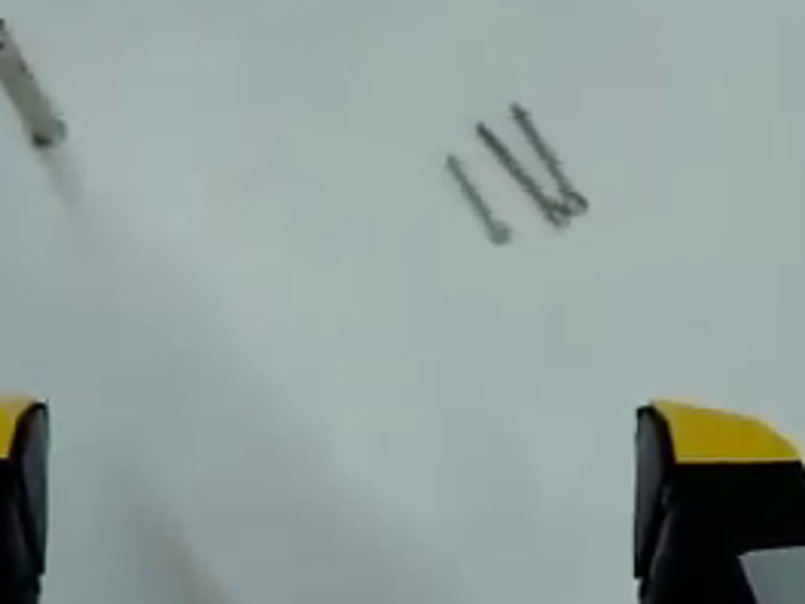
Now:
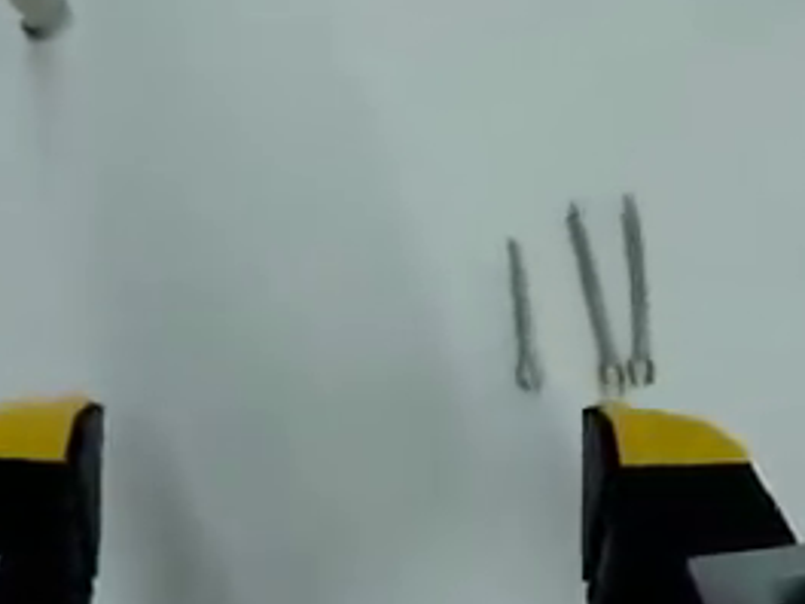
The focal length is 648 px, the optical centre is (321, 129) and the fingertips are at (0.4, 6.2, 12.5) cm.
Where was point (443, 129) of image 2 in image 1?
[373, 106]
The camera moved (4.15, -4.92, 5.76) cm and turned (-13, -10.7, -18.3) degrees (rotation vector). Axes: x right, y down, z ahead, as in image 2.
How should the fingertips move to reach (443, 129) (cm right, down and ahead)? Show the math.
Same point in image 1: (373, 106)
Lens distortion: small
Corrected for the turn = (373, 106) rotated by (13, 10.7, 18.3) degrees = (530, -7)
Shift in y = -7 − 129 = -136 px
Pixels from centre = -7 − 129 = -136 px
Depth = (focal length × move down − pixels from centre × move ahead) ÷ shift = (648 × (-4.92) − (-136) × 5.76) ÷ (-136) = (-3188.16 − (-783.36)) ÷ (-136) = -2404.8 ÷ (-136) = 17.7 cm
Right of the camera = (x − centre x) × depth ÷ focal length = (443 − 321) × 17.7 ÷ 648 = 3.3 cm
Down from the camera = (y − centre y) × depth ÷ focal length = (129 − 129) × 17.7 ÷ 648 = 0.0 cm
Offset = (right, down, depth) − fingertips = (3.3, 0.0, 17.7) − (0.4, 6.2, 12.5) = (2.9, -6.2, 5.2) cm
Between the fingers? no
